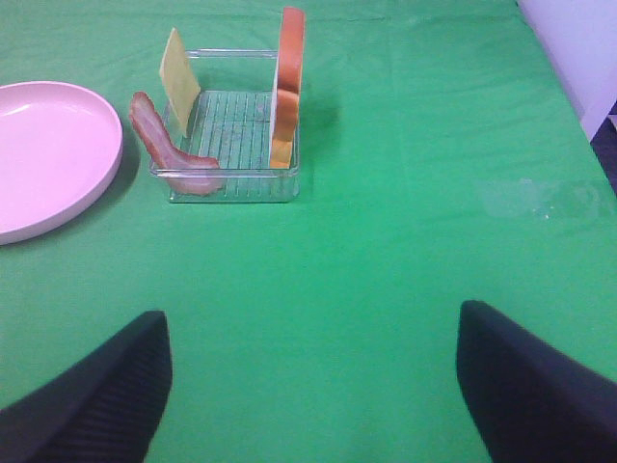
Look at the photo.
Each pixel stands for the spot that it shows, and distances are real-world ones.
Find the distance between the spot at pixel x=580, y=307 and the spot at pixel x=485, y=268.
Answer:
8 cm
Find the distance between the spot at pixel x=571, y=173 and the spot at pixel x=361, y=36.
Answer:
32 cm
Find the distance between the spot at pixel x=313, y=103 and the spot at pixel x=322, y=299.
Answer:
25 cm
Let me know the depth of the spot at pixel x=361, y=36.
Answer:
64 cm
